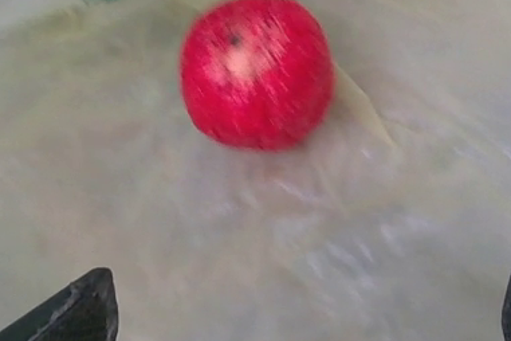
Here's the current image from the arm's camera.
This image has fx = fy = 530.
To put the plastic bag seen at [317, 283] at the red apple, which way in the frame must it move? Answer with up or down.
=> up
Judging by the photo, is the red apple left of the gripper fingertips or right of them?
=> left
